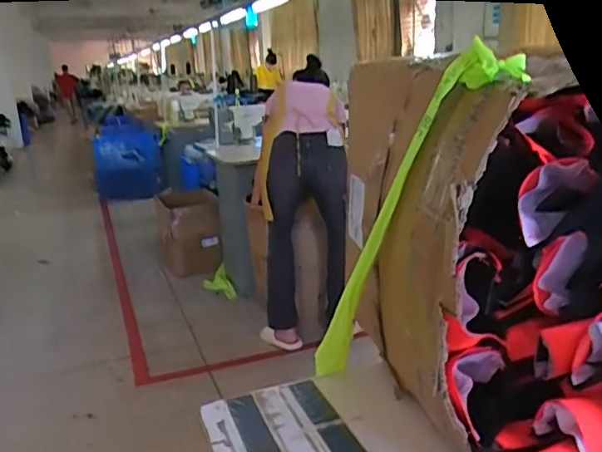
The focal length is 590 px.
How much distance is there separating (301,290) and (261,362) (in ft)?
1.113

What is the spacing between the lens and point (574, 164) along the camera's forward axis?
1.782 ft

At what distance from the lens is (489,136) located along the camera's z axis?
1.655 feet

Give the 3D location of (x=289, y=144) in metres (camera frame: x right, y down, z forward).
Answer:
(-0.043, -0.312, 2.242)

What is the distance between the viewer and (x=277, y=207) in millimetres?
2431

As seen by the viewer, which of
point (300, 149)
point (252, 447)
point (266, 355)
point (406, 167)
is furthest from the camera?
point (266, 355)

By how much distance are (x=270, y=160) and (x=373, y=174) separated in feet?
5.115

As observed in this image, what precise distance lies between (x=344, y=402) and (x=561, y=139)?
17.45 inches

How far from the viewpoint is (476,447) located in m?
0.579

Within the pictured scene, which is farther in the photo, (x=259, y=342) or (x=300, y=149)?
(x=259, y=342)

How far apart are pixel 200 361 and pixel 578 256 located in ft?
6.558

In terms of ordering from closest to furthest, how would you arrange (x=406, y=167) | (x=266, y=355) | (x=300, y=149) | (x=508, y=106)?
(x=508, y=106)
(x=406, y=167)
(x=300, y=149)
(x=266, y=355)

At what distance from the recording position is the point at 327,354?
2.758 feet

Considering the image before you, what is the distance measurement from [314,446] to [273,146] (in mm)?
1673

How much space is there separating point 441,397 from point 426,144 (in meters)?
0.258

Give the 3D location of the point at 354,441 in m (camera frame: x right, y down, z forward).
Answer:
(0.067, 0.270, 0.737)

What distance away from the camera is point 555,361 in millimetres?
587

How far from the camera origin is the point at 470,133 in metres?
0.544

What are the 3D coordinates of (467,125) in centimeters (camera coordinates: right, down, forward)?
(15.7, -9.4, 55.4)

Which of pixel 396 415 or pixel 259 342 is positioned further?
pixel 259 342

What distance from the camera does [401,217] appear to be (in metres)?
0.672

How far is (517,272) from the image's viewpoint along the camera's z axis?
70.3 cm

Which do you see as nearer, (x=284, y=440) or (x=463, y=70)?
(x=463, y=70)
